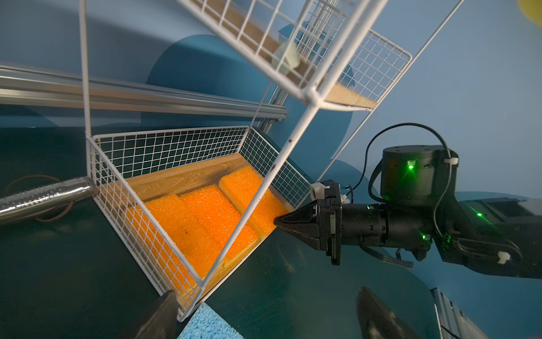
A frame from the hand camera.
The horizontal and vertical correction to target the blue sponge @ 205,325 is 63mm left and 122mm down.
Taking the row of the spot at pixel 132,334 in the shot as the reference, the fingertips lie above it.
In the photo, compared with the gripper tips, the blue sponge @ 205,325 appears lower.
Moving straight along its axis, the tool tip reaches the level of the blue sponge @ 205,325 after 54mm.
